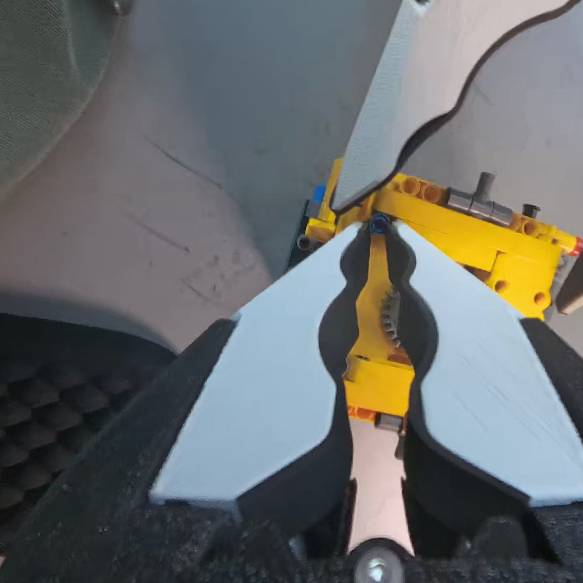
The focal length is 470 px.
Question: How much more distant than pixel x=298, y=573 is pixel x=80, y=192? A rough figure will do.
Answer: roughly 195 millimetres

Question: Which one is more in the foreground, pixel x=46, y=190 or pixel x=487, y=339?
Answer: pixel x=487, y=339

Question: Which is further into the scene, pixel x=265, y=399 or pixel x=81, y=318?
Answer: pixel x=81, y=318

Question: Please estimate how far pixel x=487, y=339 lies from pixel x=81, y=318. A rough figure will do.
Answer: roughly 229 millimetres

